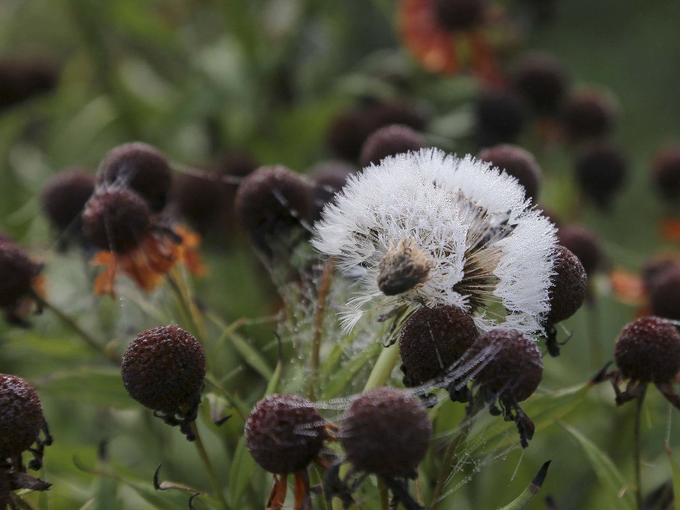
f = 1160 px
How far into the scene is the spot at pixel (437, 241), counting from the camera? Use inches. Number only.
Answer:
8.5
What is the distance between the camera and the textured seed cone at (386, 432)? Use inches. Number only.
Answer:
7.4
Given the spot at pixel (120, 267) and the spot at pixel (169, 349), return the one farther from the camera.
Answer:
spot at pixel (120, 267)
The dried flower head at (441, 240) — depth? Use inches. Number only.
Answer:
8.5
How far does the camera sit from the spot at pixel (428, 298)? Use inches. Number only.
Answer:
8.3
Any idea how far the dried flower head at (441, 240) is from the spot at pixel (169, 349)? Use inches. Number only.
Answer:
2.1
